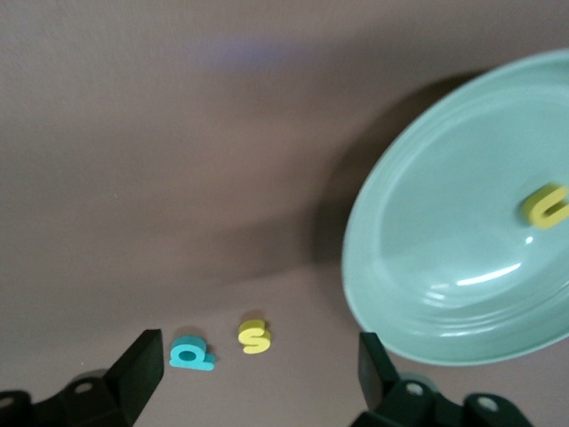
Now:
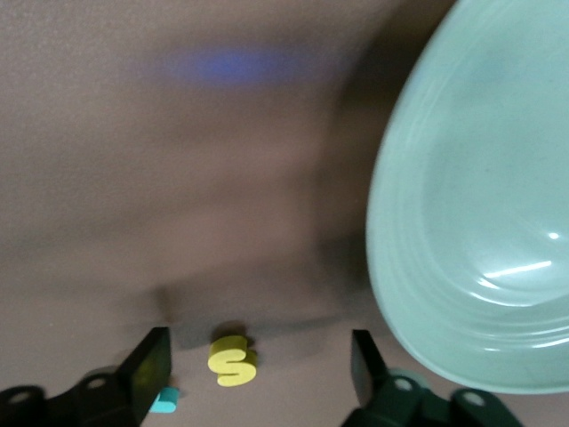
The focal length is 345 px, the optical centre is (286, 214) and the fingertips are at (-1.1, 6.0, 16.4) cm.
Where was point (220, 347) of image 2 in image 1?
[246, 327]
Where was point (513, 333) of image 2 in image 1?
[444, 325]
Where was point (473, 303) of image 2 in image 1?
[416, 305]
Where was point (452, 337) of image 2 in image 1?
[400, 326]
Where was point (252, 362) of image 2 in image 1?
[268, 337]
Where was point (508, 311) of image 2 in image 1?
[441, 311]
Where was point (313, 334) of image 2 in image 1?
[309, 320]
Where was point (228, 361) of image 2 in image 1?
[251, 336]
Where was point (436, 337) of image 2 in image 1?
[389, 325]
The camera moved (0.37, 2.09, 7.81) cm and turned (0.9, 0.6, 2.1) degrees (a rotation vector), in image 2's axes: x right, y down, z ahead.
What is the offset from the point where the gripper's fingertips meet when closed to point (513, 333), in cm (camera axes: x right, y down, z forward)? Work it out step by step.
Same point in image 1: (444, 325)
Lens distortion: small
Without the rotation = (444, 325) rotated by (-0.9, -0.6, -2.1) degrees = (444, 325)
Shift in x = 444 − 513 = -69 px
Pixels from centre = 444 − 286 = 158 px
Depth = (focal length × move right − pixels from centre × move ahead) ÷ shift = (345 × 0.37 − 158 × 7.81) ÷ (-69) = (127.65 − 1233.98) ÷ (-69) = -1106.33 ÷ (-69) = 16.0 cm
Right of the camera = (x − centre x) × depth ÷ focal length = (513 − 286) × 16.0 ÷ 345 = 10.5 cm
Down from the camera = (y − centre y) × depth ÷ focal length = (333 − 214) × 16.0 ÷ 345 = 5.5 cm
From the fingertips = (right, down, depth) − fingertips = (10.5, 5.5, 16.0) − (-1.1, 6.0, 16.4) = (11.6, -0.5, -0.4) cm
If I closed now, would that point be between the fingertips? no
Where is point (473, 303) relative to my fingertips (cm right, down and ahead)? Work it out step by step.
Same point in image 1: (416, 305)
Lens distortion: small
Without the rotation = (416, 305) rotated by (-0.9, -0.6, -2.1) degrees = (416, 306)
Shift in x = 416 − 473 = -57 px
Pixels from centre = 416 − 286 = 130 px
Depth = (focal length × move right − pixels from centre × move ahead) ÷ shift = (345 × 0.37 − 130 × 7.81) ÷ (-57) = (127.65 − 1015.3) ÷ (-57) = -887.65 ÷ (-57) = 15.6 cm
Right of the camera = (x − centre x) × depth ÷ focal length = (473 − 286) × 15.6 ÷ 345 = 8.5 cm
Down from the camera = (y − centre y) × depth ÷ focal length = (303 − 214) × 15.6 ÷ 345 = 4.0 cm
From the fingertips = (right, down, depth) − fingertips = (8.5, 4.0, 15.6) − (-1.1, 6.0, 16.4) = (9.6, -2.0, -0.8) cm
If I closed now, would that point be between the fingertips? no
